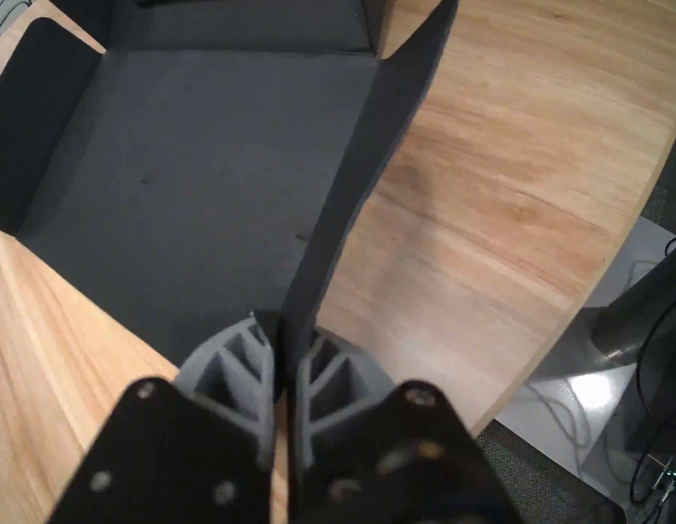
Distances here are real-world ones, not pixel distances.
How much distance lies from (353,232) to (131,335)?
0.116 metres

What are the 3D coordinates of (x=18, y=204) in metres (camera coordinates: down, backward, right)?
(-0.036, -0.203, -0.221)

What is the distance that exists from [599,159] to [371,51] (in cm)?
10.5

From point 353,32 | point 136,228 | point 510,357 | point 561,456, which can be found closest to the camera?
point 510,357

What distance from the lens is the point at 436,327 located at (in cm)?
13.1

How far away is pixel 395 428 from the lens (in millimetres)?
74

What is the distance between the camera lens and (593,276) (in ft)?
0.406

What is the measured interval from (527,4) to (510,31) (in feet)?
0.094

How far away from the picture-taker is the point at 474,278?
0.440 feet

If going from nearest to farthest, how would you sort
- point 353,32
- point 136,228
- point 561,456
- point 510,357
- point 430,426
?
point 430,426
point 510,357
point 353,32
point 136,228
point 561,456

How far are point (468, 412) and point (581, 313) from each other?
76.4cm

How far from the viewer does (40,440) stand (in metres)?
0.149

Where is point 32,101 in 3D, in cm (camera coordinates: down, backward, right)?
(-10.4, -18.6, -20.1)

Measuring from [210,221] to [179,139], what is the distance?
53 millimetres

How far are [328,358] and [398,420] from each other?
0.034 metres

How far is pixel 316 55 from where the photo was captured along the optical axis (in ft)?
0.518

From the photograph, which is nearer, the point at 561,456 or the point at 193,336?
the point at 193,336

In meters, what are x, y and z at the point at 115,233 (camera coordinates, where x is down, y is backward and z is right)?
(-0.014, -0.174, -0.118)

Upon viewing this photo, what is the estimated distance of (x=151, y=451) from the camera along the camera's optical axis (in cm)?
6.1

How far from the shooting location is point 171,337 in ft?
0.495

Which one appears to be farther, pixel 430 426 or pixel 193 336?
pixel 193 336

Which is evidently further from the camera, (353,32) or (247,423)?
(353,32)

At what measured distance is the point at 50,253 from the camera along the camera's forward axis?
0.632ft
